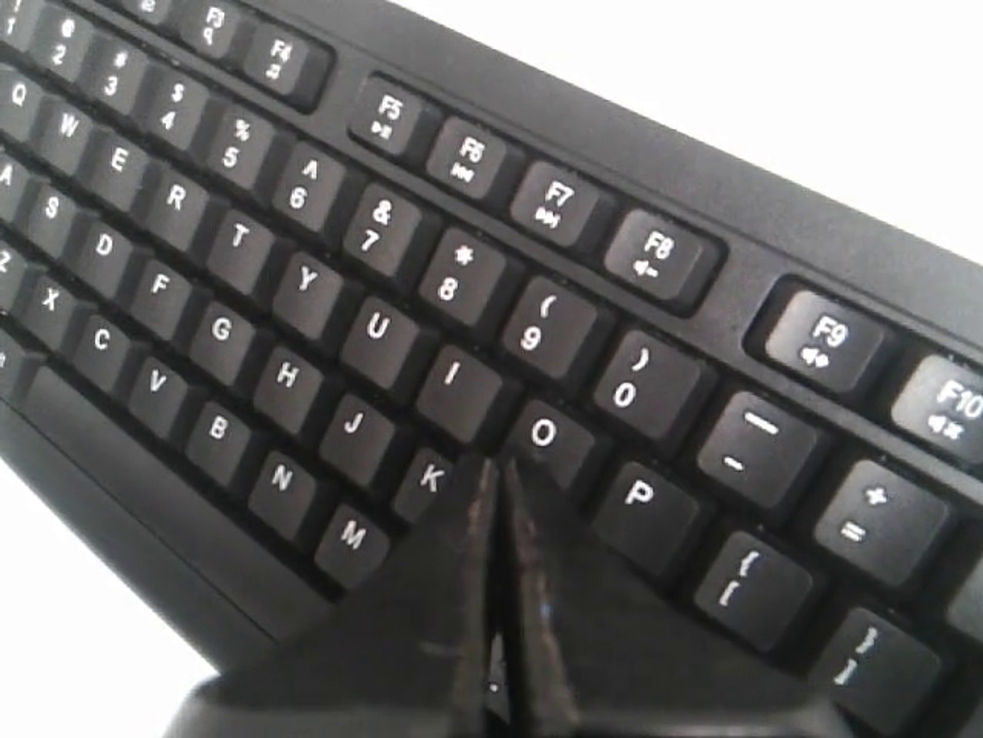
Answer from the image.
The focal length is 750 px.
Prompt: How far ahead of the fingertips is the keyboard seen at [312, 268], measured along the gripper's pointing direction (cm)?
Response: ~4.7 cm

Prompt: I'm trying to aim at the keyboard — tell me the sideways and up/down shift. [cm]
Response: left 3.7 cm, up 3.3 cm

